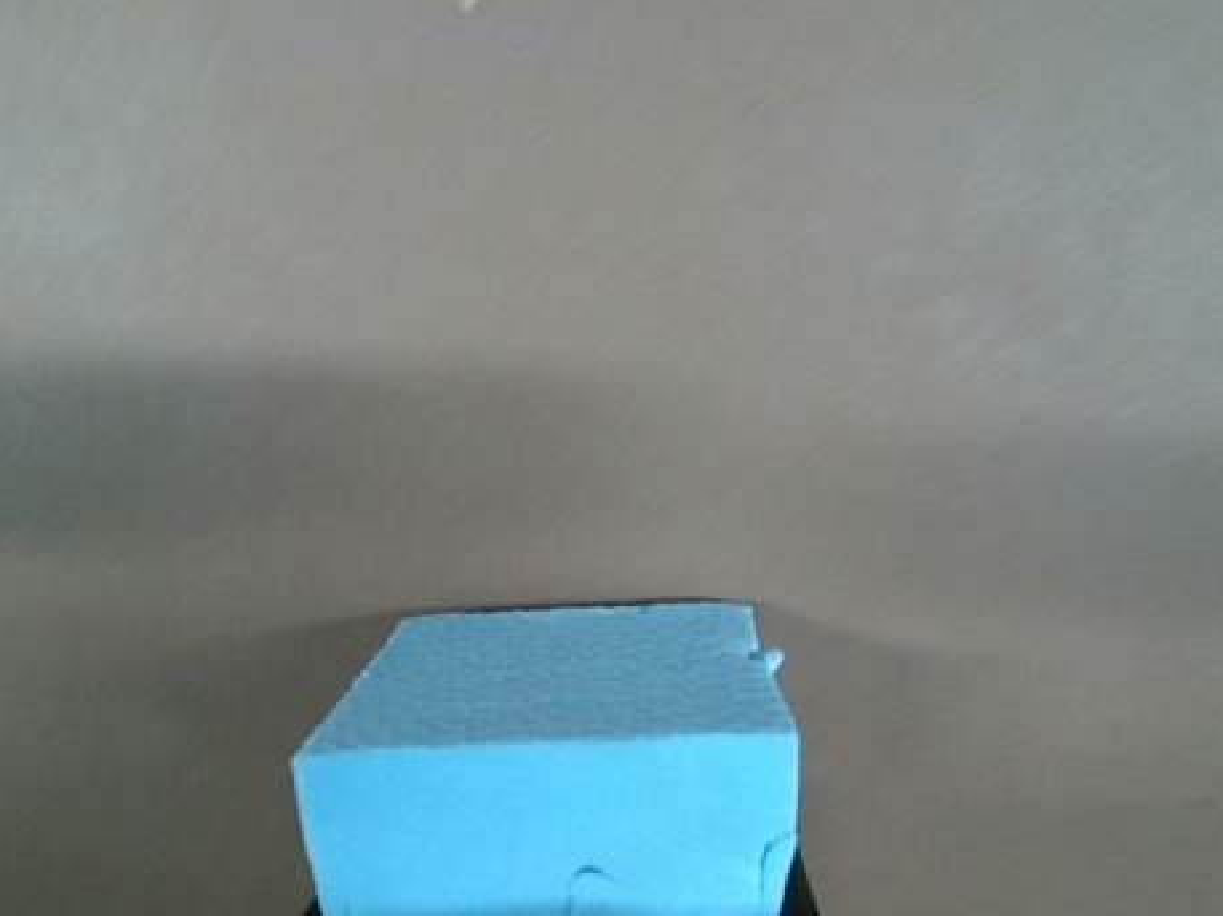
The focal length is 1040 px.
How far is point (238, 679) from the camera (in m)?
0.189
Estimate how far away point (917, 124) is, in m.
0.170
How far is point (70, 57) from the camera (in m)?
0.172
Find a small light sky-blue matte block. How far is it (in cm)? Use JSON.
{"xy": [548, 791], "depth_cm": 12.4}
